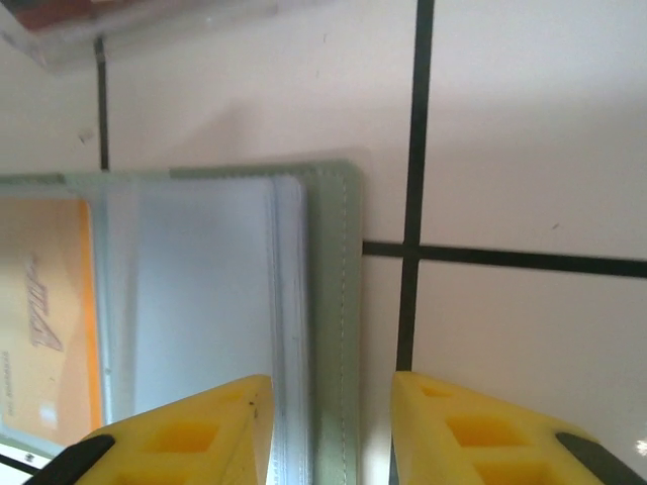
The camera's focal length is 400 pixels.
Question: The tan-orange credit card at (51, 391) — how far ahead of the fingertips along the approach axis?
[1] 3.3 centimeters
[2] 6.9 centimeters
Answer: [1] 3.3 centimeters

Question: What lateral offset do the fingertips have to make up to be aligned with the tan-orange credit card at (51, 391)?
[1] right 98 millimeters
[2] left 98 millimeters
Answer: [2] left 98 millimeters

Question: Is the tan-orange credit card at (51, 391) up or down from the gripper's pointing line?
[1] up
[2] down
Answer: [2] down

